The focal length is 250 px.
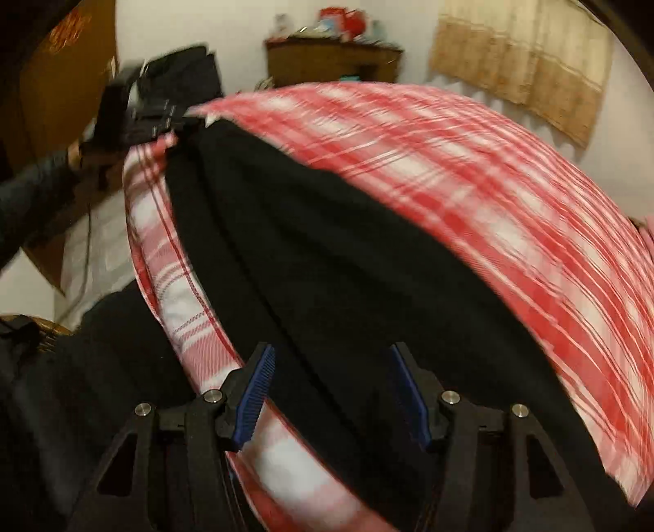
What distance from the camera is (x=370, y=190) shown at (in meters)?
0.264

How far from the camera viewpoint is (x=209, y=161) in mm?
261

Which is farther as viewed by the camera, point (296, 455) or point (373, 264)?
point (373, 264)

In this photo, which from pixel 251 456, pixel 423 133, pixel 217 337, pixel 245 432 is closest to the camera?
pixel 245 432

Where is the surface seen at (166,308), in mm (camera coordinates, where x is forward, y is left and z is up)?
(195, 148, -25)

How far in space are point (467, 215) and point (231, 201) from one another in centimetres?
26.1

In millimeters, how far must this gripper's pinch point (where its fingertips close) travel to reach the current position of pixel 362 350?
35

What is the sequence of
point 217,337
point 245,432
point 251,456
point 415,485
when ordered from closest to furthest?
point 245,432 < point 415,485 < point 251,456 < point 217,337

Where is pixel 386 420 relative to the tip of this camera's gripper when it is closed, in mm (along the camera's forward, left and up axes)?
(1, -33, -46)

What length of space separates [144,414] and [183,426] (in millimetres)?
15

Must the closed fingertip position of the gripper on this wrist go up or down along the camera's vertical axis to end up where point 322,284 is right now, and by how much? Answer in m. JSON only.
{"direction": "up", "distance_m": 0.035}

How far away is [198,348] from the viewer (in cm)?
17.2

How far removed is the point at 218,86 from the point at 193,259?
196.2cm

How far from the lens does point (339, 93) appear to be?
0.501 meters

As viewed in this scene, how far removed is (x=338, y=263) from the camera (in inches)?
7.67

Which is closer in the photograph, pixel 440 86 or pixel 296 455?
pixel 296 455

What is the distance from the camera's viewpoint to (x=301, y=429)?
13.4 cm

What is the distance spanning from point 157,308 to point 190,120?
25.3 cm

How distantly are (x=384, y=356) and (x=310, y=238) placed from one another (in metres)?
0.114

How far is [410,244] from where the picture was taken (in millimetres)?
210

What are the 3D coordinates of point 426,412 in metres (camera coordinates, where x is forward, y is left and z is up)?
(0.068, -0.031, -0.041)

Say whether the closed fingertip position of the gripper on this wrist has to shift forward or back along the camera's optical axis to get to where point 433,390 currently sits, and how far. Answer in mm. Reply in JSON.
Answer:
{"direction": "back", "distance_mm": 51}

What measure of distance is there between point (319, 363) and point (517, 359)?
155 millimetres

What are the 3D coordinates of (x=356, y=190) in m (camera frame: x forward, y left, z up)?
(0.251, -0.029, 0.095)

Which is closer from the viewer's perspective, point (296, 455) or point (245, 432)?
point (245, 432)

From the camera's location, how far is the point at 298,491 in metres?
0.112

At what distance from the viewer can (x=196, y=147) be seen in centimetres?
27.1
